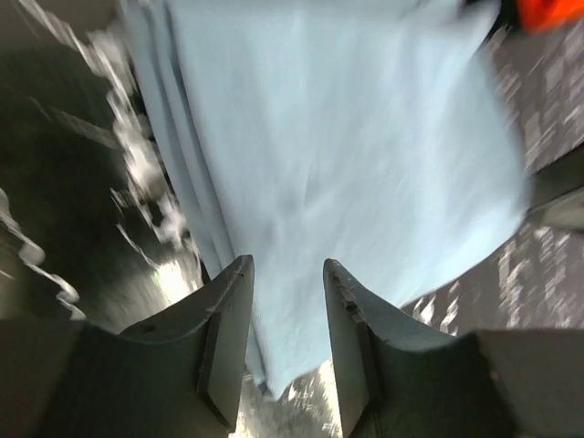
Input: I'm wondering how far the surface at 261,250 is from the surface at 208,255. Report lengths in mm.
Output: 30 millimetres
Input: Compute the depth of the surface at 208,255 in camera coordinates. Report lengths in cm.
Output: 18.9 centimetres
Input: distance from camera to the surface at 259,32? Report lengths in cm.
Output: 16.4 centimetres
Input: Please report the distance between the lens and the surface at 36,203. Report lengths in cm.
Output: 14.8 centimetres
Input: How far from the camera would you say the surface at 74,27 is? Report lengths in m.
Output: 0.145 metres
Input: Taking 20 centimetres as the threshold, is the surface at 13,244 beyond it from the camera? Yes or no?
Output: no
